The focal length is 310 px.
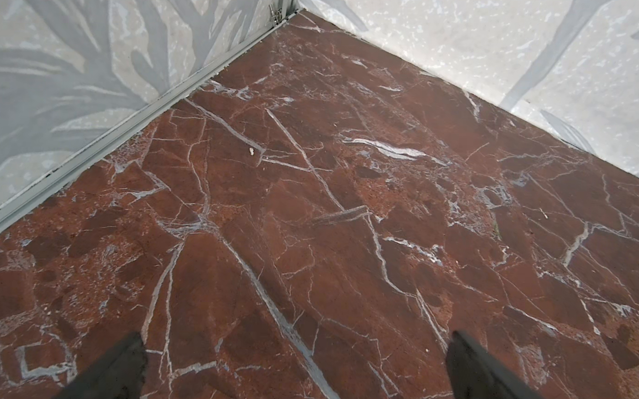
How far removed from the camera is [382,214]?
30.5cm

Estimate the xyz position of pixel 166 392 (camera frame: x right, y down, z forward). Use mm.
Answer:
(-94, 110, 192)

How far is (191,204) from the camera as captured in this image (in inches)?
10.15

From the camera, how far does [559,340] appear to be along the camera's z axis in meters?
0.28

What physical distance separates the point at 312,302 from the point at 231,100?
0.718ft

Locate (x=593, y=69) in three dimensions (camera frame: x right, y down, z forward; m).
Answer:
(0.355, -0.161, 0.422)

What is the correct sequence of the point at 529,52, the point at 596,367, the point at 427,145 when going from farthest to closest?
the point at 529,52 → the point at 427,145 → the point at 596,367

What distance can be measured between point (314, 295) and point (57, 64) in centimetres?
28.6

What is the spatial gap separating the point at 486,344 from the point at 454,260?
6.5 cm

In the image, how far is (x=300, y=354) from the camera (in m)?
0.22

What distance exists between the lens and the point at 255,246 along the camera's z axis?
9.99 inches

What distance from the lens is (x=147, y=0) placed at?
290 mm

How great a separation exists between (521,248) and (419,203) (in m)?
0.11

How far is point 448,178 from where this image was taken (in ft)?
1.17

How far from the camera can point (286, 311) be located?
0.772ft

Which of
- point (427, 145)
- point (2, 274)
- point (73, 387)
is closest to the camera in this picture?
point (73, 387)

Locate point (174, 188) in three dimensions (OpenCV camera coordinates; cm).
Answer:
(-12.7, -0.9, 26.1)

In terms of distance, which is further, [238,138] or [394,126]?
[394,126]

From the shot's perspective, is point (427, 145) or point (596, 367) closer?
point (596, 367)

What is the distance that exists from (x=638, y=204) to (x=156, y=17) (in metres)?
0.61

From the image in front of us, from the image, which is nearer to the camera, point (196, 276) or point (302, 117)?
point (196, 276)

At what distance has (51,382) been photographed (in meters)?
0.18

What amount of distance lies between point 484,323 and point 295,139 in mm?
229
